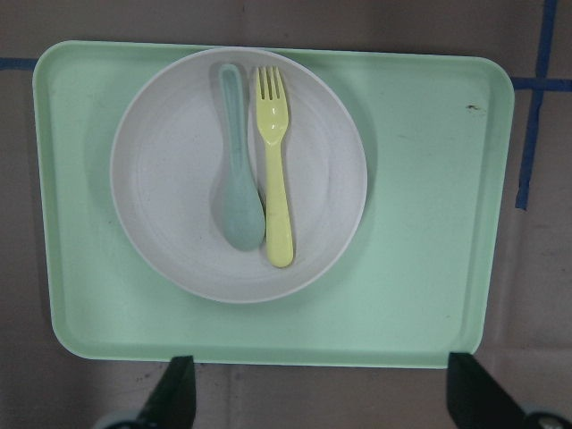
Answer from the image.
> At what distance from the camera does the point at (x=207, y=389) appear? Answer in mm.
383 mm.
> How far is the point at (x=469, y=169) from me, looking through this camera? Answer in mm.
346 mm.
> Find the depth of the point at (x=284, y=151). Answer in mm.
339 mm.
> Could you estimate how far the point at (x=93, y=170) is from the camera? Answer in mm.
341 mm.
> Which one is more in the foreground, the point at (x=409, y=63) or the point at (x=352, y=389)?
The point at (x=409, y=63).
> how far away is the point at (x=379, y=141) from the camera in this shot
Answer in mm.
341 mm.
